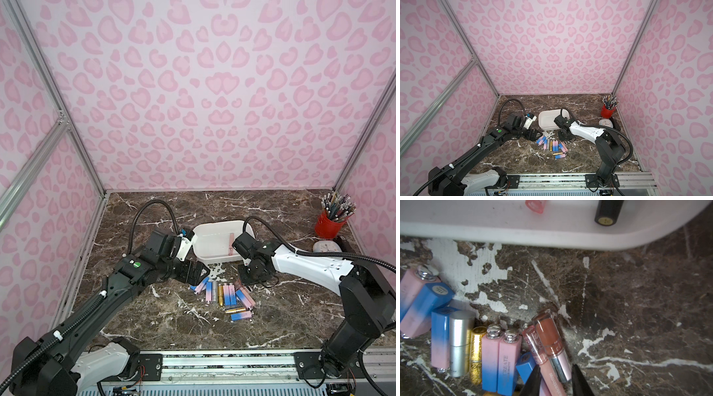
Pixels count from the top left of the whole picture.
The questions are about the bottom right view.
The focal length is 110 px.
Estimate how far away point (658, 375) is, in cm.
13.7
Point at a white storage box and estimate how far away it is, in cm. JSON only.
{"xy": [552, 237], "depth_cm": 5.1}
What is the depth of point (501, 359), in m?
0.13
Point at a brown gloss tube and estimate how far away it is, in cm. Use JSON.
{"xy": [549, 335], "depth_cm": 11.7}
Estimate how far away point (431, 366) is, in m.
0.16
